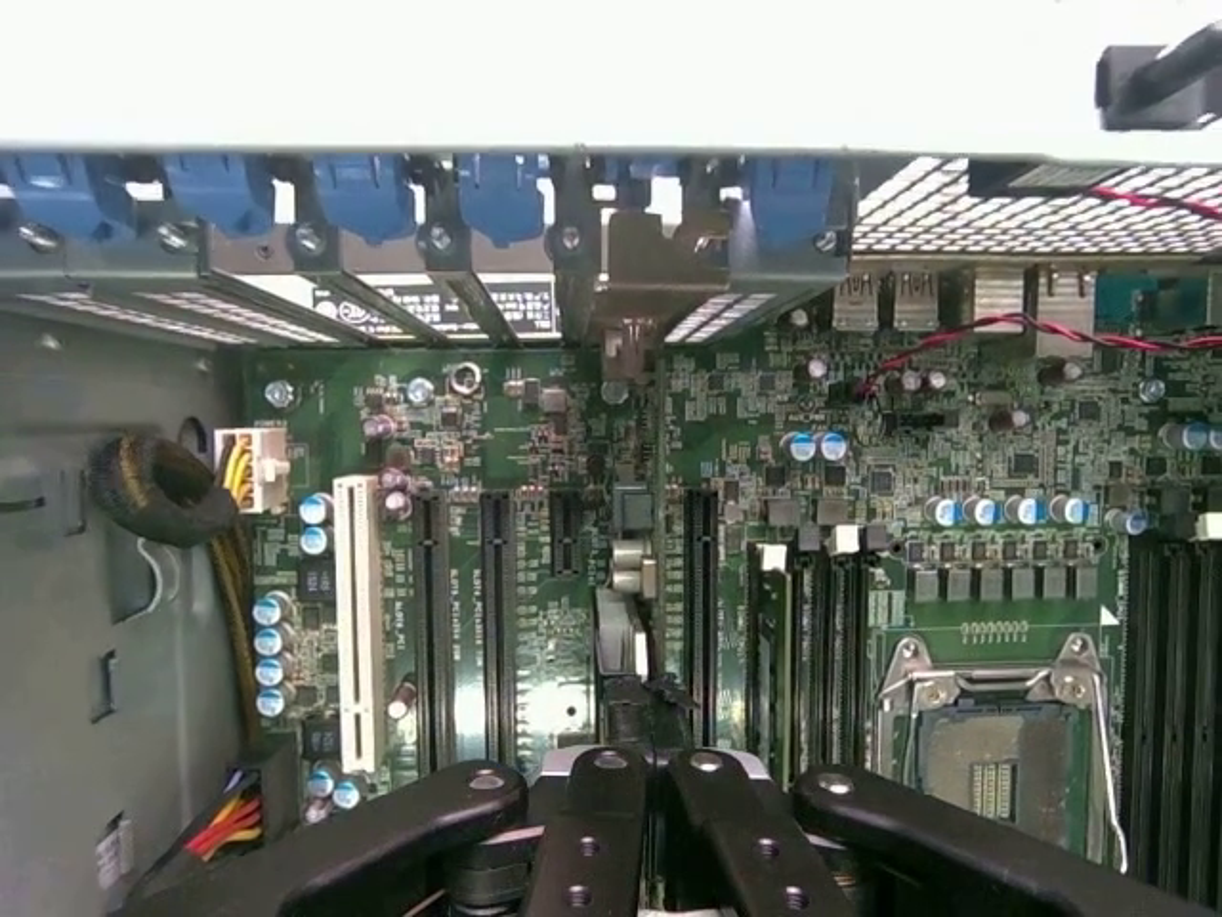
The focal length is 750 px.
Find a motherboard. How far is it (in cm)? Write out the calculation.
Position in the image: (871, 549)
Opposite edges: (256, 532), (1130, 579)
Apparent size = sqrt((1130 - 256)**2 + (579 - 532)**2) = 875 px
Real size ~ 27.4 cm
Distance = focal length * real size / apparent size = 750 * 27.4 / 875 = 23.5 cm
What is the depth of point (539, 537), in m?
0.23
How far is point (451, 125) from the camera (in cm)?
7.6
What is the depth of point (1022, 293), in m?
0.20
